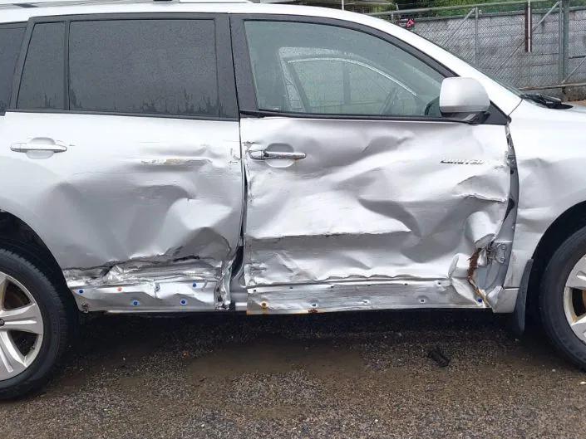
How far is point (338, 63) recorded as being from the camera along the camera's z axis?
11.3 ft

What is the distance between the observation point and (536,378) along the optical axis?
11.2 ft

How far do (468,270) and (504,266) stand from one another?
175 millimetres

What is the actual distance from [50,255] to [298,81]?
1529mm

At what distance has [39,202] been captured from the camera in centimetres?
330

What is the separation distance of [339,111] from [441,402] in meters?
1.49

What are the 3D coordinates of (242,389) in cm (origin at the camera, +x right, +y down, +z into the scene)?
(-25, 85, 351)

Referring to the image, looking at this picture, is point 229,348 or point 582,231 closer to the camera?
point 582,231

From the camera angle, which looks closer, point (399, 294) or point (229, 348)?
point (399, 294)

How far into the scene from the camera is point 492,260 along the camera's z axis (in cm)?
331

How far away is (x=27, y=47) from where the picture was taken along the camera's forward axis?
349cm

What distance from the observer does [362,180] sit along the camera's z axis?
3254 millimetres

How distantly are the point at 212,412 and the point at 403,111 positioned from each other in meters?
1.71

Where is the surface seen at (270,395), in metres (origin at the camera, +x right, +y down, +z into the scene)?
(-0.11, 0.87, 3.44)

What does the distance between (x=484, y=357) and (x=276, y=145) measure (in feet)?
5.31

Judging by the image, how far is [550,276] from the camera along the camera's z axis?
10.8ft

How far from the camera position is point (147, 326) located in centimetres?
443

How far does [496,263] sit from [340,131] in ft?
3.24

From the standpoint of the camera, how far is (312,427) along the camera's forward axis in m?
3.13

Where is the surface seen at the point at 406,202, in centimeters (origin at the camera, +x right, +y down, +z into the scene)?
(54, -8, 324)
